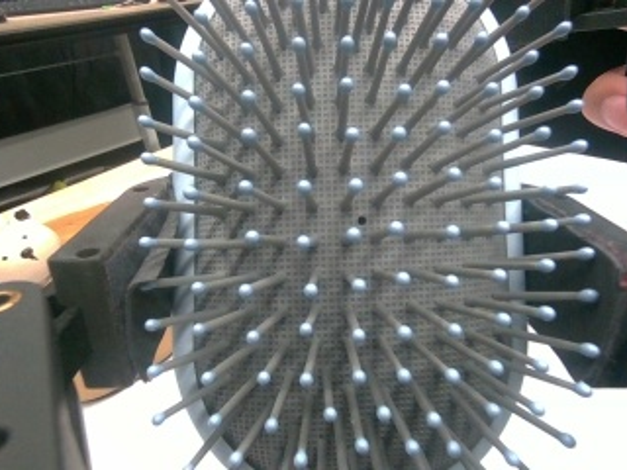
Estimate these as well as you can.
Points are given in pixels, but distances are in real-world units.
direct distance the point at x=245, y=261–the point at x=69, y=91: 1853 millimeters
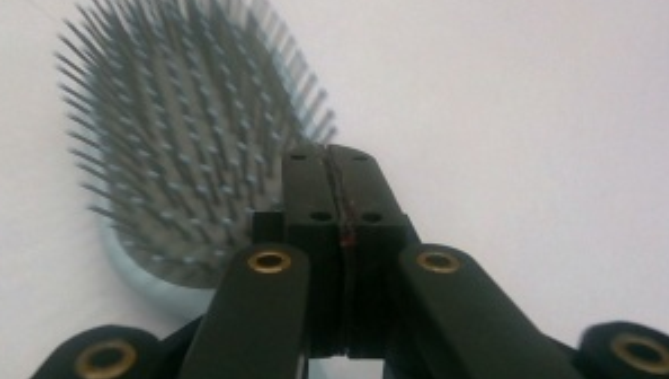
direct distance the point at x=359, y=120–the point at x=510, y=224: 64 millimeters
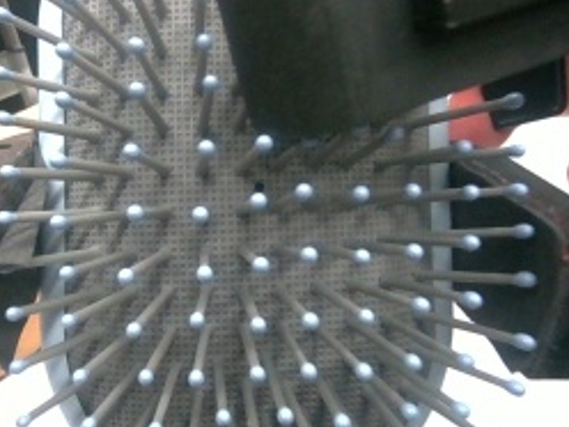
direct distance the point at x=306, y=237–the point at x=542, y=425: 166 millimeters
